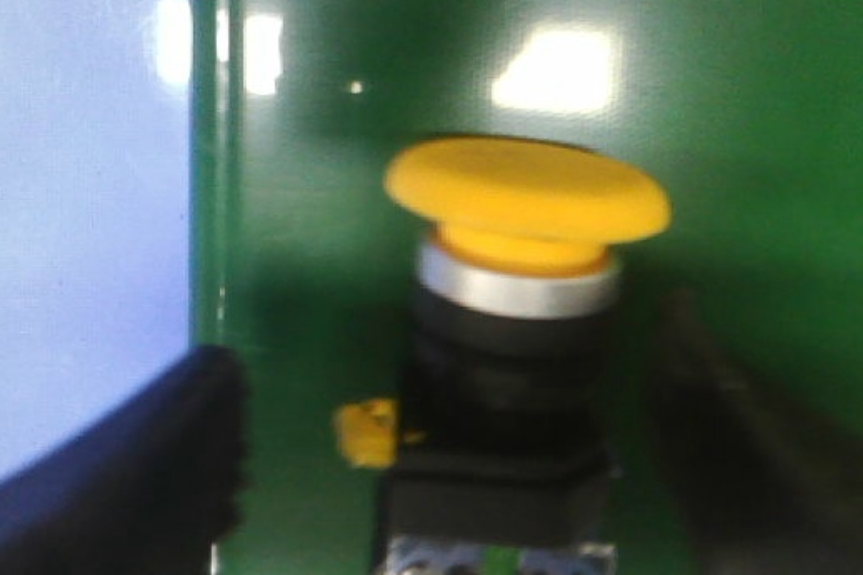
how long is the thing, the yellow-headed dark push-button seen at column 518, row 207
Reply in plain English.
The length of the yellow-headed dark push-button seen at column 518, row 207 is about 4.4 centimeters.
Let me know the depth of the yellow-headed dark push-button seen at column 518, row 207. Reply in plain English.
From the lens, the yellow-headed dark push-button seen at column 518, row 207 is about 11.7 centimeters away.
